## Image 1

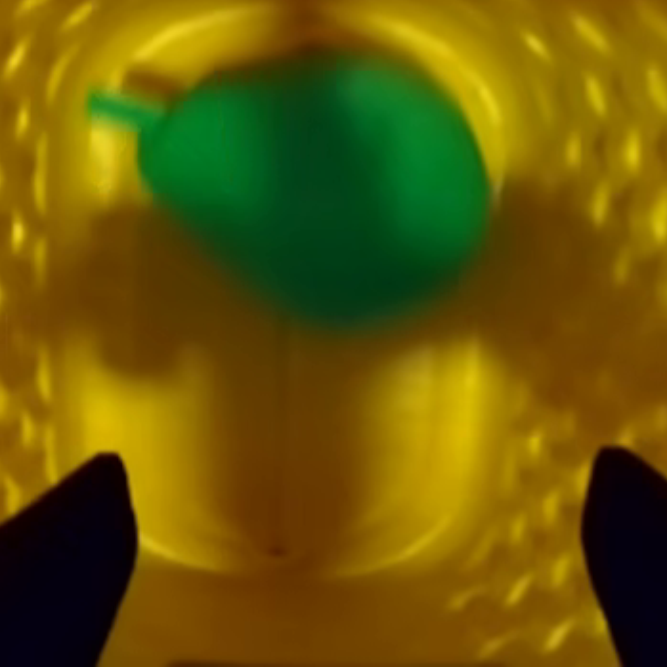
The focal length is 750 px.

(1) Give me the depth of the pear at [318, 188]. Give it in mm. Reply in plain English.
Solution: That's 191 mm.
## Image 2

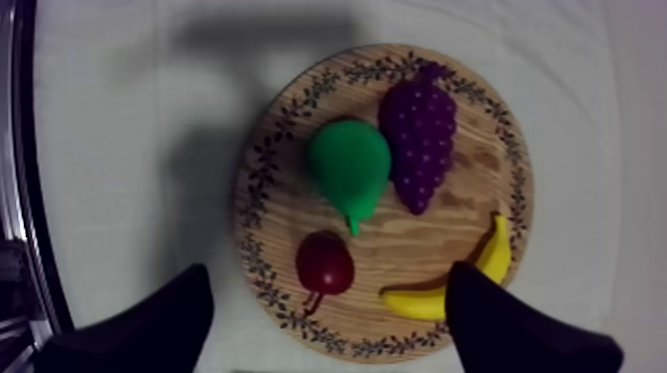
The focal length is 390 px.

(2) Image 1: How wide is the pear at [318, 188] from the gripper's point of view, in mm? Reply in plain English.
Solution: About 84 mm.
